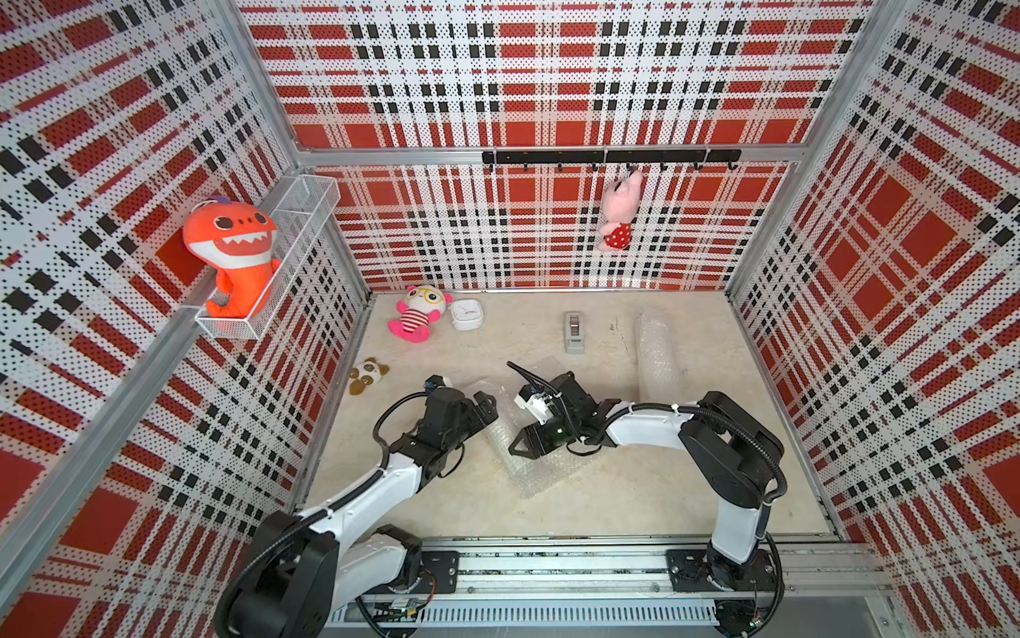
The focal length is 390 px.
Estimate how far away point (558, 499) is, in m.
0.849
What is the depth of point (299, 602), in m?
0.401
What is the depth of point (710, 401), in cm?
53.1
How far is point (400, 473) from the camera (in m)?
0.569
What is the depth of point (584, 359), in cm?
107.8
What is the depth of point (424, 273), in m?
1.240
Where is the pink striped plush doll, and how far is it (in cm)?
(423, 305), 111.8 cm
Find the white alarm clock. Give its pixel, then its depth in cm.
(467, 312), 114.1 cm
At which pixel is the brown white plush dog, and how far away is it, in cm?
(368, 372), 101.3 cm
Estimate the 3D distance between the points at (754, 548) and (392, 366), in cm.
90.3
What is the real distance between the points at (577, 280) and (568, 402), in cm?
63.8
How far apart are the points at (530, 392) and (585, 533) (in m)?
0.305
